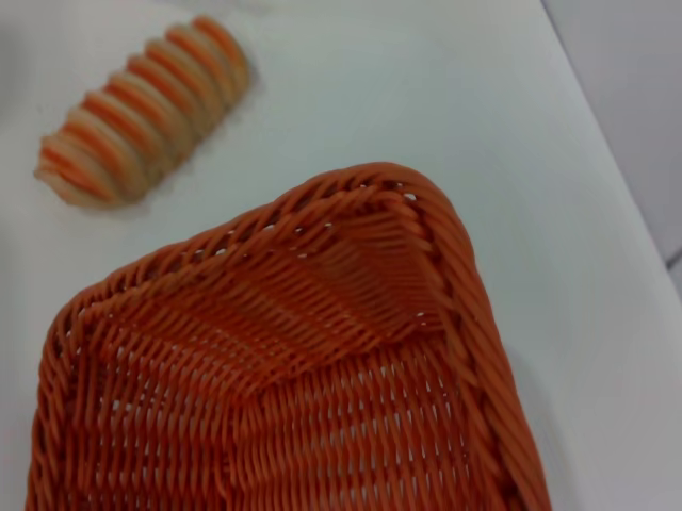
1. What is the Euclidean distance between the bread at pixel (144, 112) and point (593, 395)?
Approximately 29.2 cm
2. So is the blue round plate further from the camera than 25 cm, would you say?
The camera can't see the blue round plate from here.
